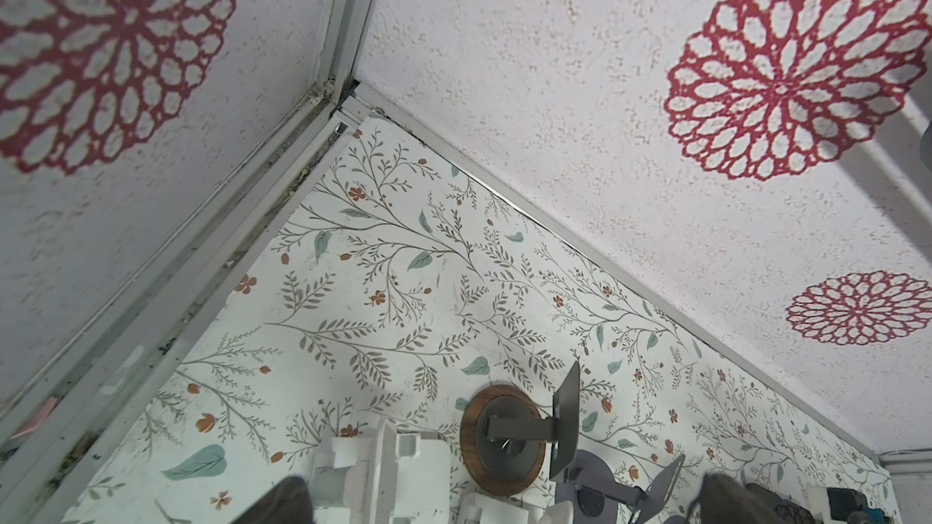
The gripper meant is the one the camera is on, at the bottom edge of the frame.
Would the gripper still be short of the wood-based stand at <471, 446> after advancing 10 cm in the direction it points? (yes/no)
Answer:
yes
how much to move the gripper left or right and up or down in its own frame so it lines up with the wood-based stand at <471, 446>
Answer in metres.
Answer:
left 0.03 m; down 0.21 m
